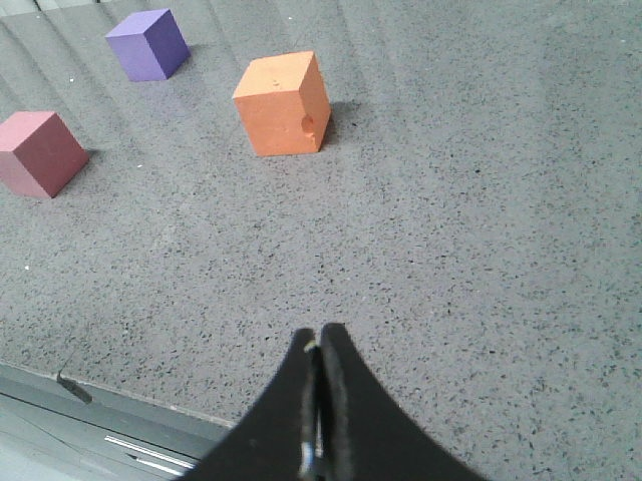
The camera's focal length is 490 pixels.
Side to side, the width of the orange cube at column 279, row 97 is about 8.1 centimetres.
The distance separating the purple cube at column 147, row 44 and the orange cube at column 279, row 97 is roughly 26.7 centimetres.
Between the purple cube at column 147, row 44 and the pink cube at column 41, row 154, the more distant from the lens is the purple cube.
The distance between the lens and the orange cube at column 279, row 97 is 39.2 centimetres.
